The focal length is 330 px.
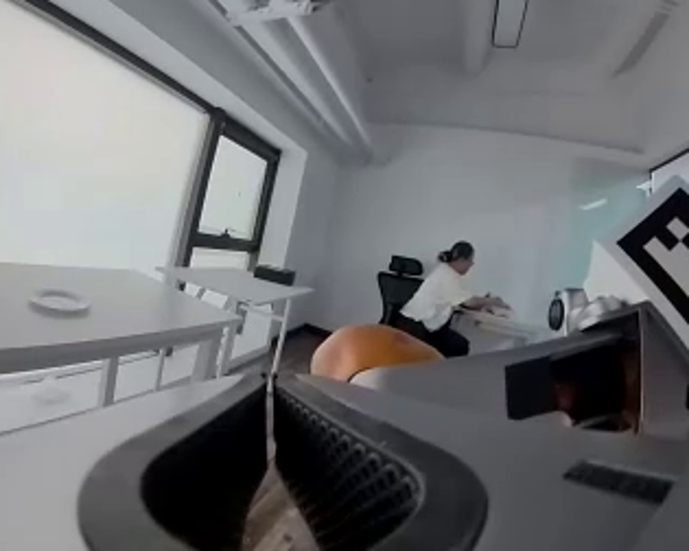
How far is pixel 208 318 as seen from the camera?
915mm

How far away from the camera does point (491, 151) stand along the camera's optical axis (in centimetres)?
309.4

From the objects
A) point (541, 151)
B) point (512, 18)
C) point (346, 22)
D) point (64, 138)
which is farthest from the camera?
point (541, 151)

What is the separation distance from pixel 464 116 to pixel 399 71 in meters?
0.891

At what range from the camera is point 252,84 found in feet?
5.476

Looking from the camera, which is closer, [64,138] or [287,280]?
[64,138]

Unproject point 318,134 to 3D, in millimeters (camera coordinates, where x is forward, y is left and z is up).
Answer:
(2697, 198, 1219)

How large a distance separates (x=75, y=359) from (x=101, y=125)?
49.48 inches

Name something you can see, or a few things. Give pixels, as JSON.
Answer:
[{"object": "seated person", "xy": [445, 291]}]

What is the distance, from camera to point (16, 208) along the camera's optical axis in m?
0.910

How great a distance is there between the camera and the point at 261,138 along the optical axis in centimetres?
232.1

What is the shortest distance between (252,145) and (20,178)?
1617 millimetres

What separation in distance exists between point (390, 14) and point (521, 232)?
237.5 centimetres

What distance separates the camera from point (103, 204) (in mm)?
1318

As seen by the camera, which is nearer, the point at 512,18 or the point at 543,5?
the point at 512,18

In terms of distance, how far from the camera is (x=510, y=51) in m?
2.835

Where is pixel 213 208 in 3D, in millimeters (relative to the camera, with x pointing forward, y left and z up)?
(2095, 888, 443)

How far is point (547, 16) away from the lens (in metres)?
2.177
